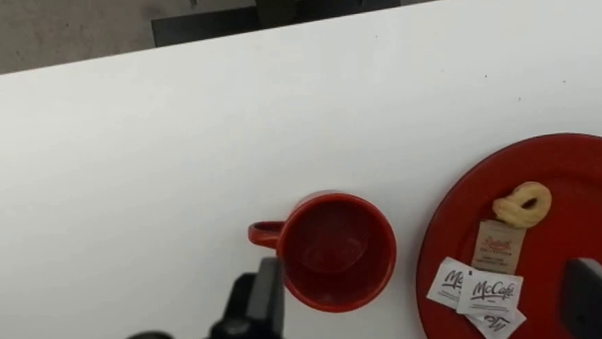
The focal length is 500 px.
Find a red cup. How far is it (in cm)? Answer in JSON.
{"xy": [334, 244], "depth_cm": 45.6}
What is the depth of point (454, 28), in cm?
44.2
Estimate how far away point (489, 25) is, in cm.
44.3
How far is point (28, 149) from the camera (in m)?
0.443
